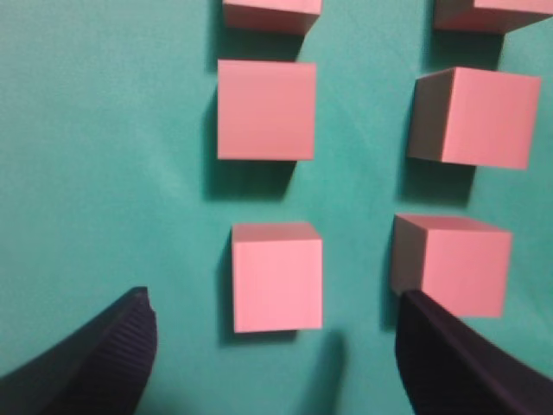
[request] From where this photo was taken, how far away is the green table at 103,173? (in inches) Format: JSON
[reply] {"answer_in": 6.2}
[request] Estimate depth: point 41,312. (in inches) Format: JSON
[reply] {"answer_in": 6.4}
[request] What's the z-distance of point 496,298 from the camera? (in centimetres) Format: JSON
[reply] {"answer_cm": 14.8}
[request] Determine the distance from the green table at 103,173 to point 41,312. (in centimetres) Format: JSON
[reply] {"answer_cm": 5.8}
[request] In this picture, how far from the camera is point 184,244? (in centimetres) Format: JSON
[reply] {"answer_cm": 16.5}
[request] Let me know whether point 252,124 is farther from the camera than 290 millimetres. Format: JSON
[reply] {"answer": false}
